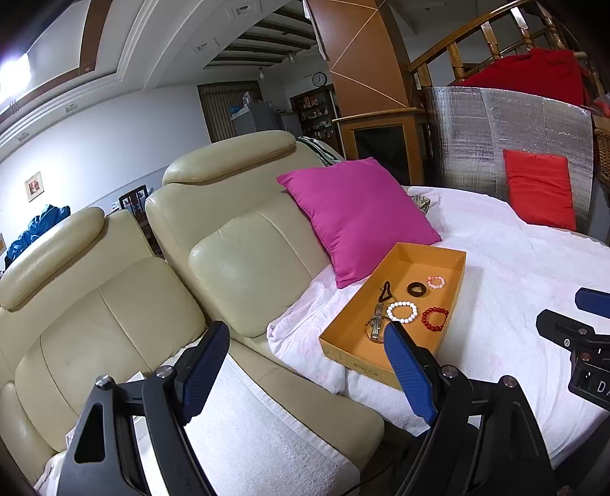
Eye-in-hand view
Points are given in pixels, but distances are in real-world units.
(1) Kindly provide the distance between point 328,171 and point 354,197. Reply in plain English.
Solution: roughly 11.8 centimeters
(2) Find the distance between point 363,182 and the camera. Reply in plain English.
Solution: It's roughly 63.8 centimeters from the lens.
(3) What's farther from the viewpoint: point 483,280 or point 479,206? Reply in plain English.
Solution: point 479,206
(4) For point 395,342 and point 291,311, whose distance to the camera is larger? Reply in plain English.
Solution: Point 291,311, it's more distant.
